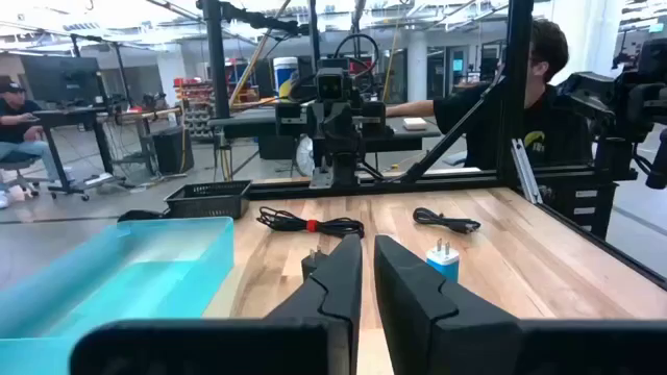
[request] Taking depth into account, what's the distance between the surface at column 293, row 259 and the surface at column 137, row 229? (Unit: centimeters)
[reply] It's about 24.1 centimeters.
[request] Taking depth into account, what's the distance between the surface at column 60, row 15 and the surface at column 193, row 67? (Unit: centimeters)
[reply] It's about 158.5 centimeters.
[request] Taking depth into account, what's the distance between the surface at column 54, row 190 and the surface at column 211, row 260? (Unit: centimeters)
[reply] It's about 402.8 centimeters.
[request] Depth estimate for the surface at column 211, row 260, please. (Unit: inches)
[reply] Looks like 16.5 inches.
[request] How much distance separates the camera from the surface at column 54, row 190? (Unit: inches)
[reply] Estimated at 133.7 inches.
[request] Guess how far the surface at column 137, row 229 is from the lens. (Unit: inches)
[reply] About 19.9 inches from the camera.
